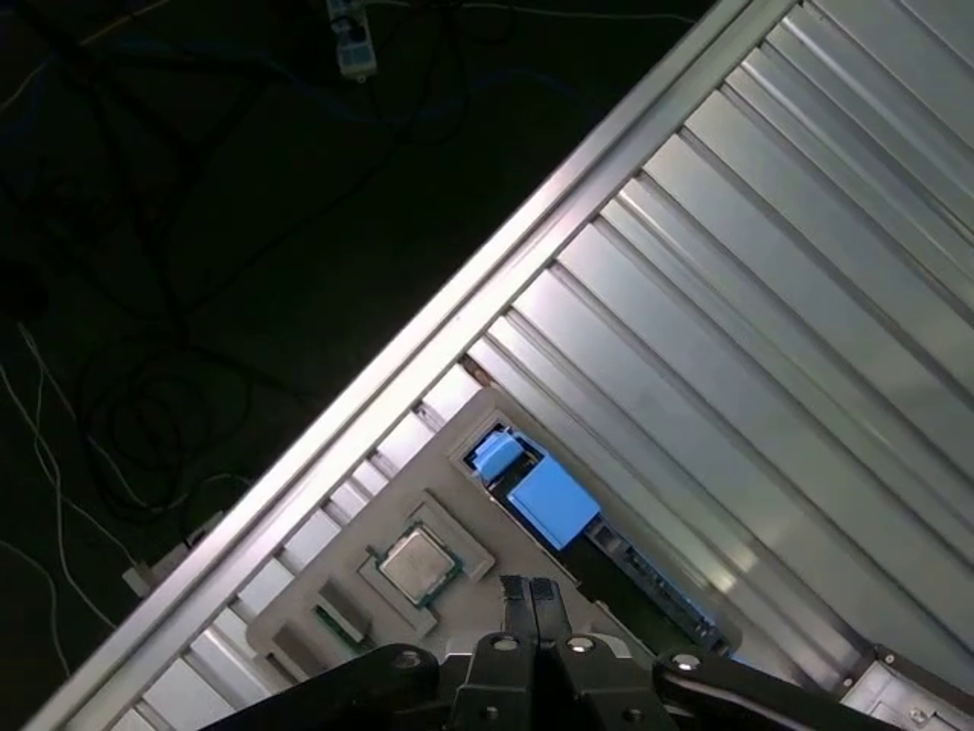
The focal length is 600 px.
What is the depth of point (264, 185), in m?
1.192
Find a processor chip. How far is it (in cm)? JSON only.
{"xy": [417, 564], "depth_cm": 33.8}
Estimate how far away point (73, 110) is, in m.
1.180
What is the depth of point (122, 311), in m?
1.178
